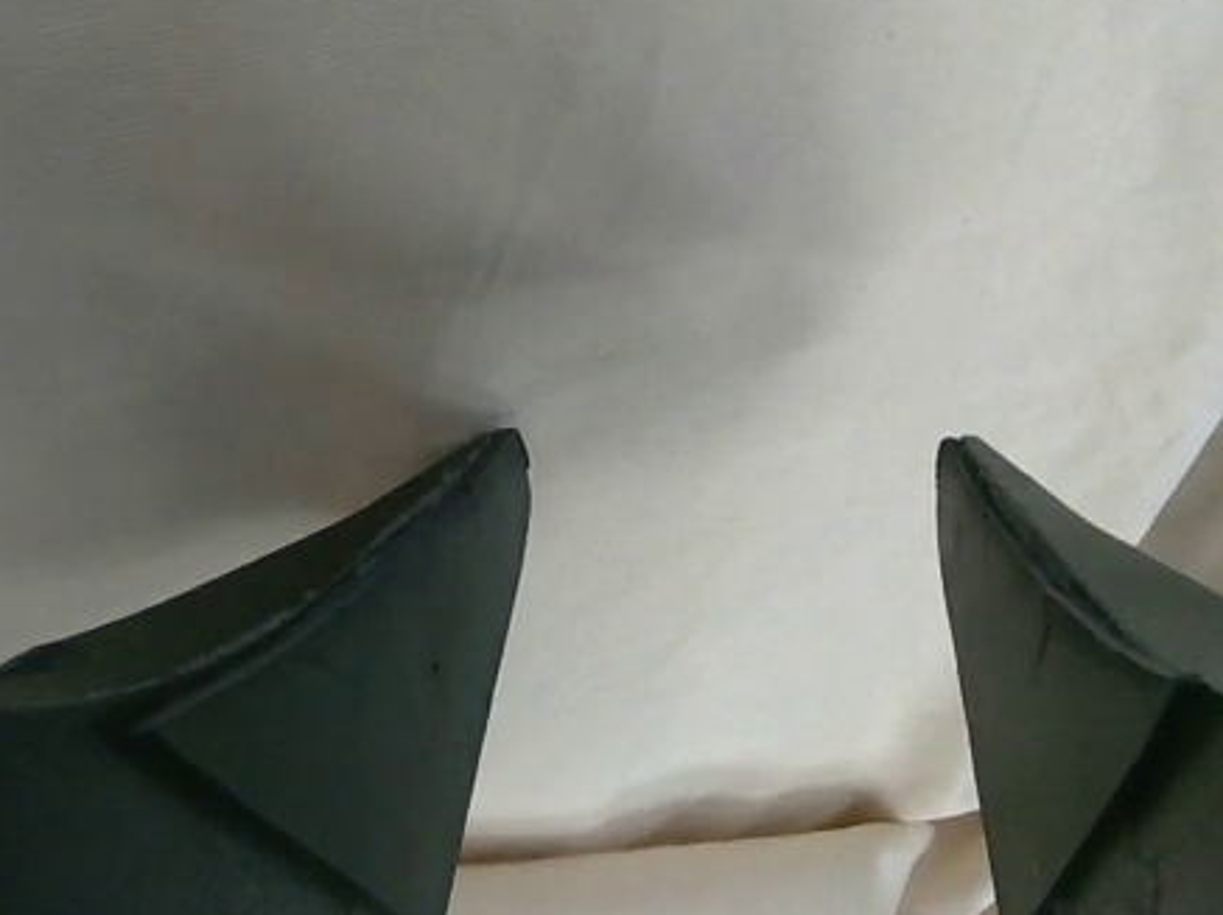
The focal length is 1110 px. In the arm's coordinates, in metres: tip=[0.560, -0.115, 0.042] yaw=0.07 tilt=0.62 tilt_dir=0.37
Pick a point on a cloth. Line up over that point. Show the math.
Cloth: at (737, 71)
Where the gripper would land: (664, 372)
Offset right in the picture ≈ 0.013 m
Offset up in the picture ≈ 0.045 m
Picture right, in the arm's axes = (cos(yaw), sin(yaw)) = (cos(0.07), sin(0.07)) = (0.998, 0.070)
Picture up, in the arm's axes = (-sin(yaw), cos(yaw)) = (-0.070, 0.998)
Move = offset right · picture right + offset up · picture up = 0.013 · (0.998, 0.070) + 0.045 · (-0.070, 0.998) = (0.010, 0.046) m
Goal = tip + move = (0.560, -0.115) + (0.010, 0.046) = (0.570, -0.069) m
Distance to move = √(0.010² + 0.046²) = 0.047 m
Already lined up (within 0.02 m)? 0.047 ≥ 0.02, so no
